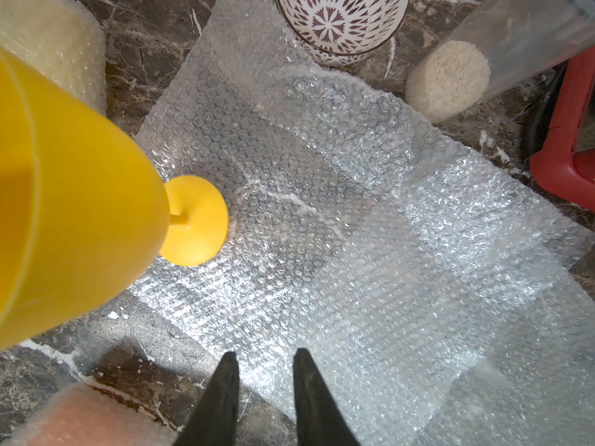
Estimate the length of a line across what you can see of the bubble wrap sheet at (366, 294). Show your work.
Actual size ≈ 30.4 cm
Edges: (283, 410), (472, 150)
Size in pixels = √((472 - 283)² + (410 - 150)²) = 321 px
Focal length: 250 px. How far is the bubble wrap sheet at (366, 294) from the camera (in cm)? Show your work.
Depth = focal length × actual size / size in pixels = 250 × 30.4 / 321 = 23.7 cm
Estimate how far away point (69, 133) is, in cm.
6.3
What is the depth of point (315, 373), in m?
0.081
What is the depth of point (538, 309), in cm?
26.2
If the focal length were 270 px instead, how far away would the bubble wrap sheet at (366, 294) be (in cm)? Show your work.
Depth = focal length × actual size / size in pixels = 270 × 30.4 / 321 = 25.6 cm
